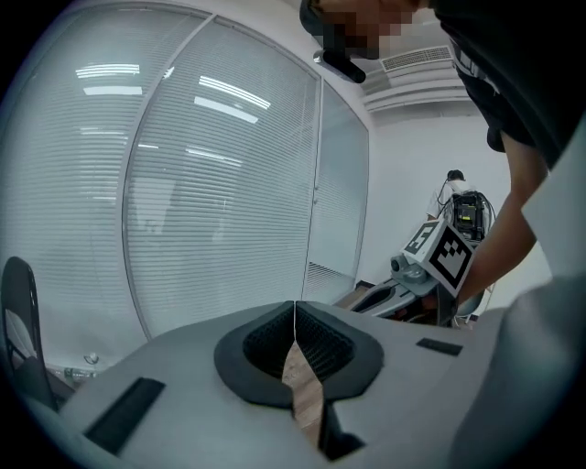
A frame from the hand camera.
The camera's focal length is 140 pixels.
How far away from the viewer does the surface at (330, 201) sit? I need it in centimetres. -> 120.1 centimetres or so.
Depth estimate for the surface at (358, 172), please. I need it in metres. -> Approximately 1.512 metres.
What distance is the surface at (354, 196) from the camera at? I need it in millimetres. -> Its depth is about 1498 millimetres.
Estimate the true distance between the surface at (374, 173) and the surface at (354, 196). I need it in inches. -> The distance is about 27.4 inches.
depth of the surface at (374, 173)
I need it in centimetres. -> About 175.3 centimetres.
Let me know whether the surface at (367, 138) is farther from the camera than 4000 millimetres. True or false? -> False.
